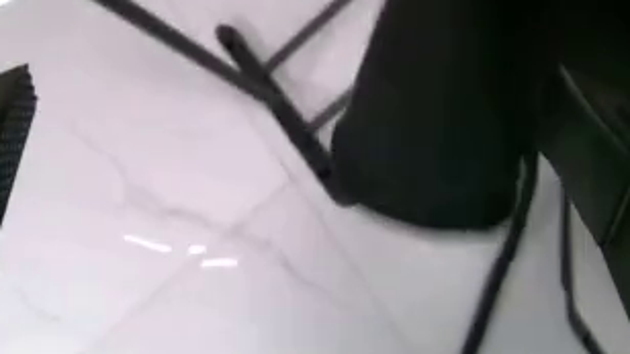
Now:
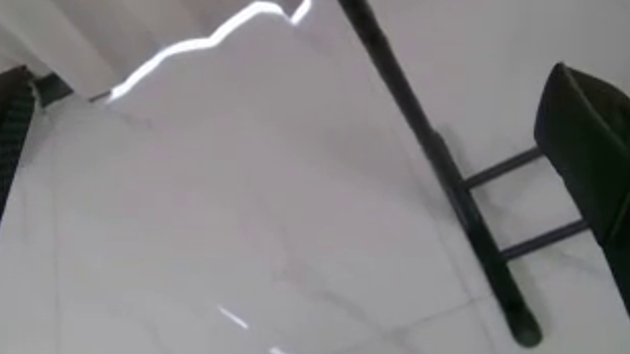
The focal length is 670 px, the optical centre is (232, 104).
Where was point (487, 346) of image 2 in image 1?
[314, 216]
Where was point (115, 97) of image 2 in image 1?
out of view
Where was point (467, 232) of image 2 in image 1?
[274, 113]
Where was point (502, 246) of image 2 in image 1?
[308, 118]
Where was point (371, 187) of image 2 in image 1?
[185, 96]
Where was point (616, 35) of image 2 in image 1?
out of view
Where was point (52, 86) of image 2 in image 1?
out of view
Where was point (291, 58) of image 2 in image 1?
out of view
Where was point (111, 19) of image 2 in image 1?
out of view
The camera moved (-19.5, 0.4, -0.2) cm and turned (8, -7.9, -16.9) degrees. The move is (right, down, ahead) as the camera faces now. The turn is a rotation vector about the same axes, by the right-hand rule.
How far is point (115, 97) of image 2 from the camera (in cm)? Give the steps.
Same point in image 1: out of view, so can't triangulate
Estimated depth ≈ 168.7 cm
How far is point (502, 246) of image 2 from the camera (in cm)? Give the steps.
Same point in image 1: (308, 118)
Lens distortion: small
With the camera's turn undone = (308, 118) rotated by (-8, 7.9, 16.9) degrees = (383, 249)
Shift in x = 383 - 502 = -119 px
Pixels from centre = 383 - 232 = 151 px
Depth = (focal length × move right - pixels from centre × move ahead) / shift = (670 × (-19.5) - 151 × (-0.2)) / (-119) = (-13065 - (-30.2)) / (-119) = -13034.8 / (-119) = 109.5 cm
